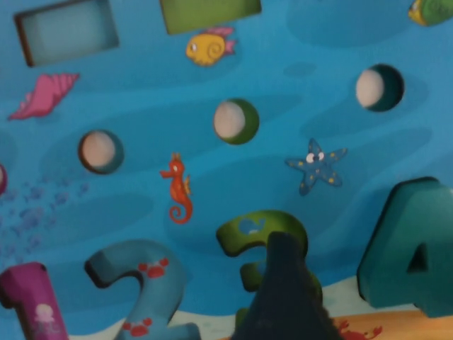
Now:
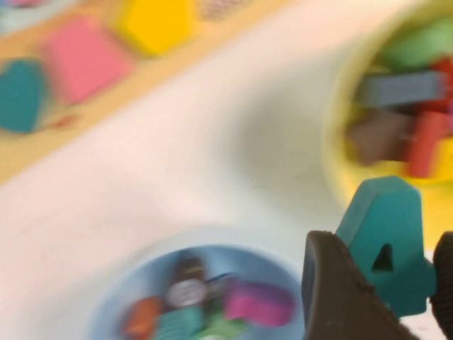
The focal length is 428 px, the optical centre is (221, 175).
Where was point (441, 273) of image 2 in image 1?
on the gripper
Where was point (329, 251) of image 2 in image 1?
on the gripper
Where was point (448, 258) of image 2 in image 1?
on the gripper
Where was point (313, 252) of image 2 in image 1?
on the gripper
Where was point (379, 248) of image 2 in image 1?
moved
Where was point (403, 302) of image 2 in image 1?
on the gripper
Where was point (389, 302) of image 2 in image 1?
on the gripper
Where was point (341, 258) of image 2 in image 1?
on the gripper
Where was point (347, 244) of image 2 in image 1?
on the gripper
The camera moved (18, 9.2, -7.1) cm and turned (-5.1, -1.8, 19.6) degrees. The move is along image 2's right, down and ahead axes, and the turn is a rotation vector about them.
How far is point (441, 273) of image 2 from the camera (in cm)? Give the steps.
Match in image 1: it moves with the camera, so can't triangulate
Depth ≈ 11.3 cm
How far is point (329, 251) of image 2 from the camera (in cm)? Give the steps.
Match in image 1: it moves with the camera, so can't triangulate
Depth ≈ 9.8 cm
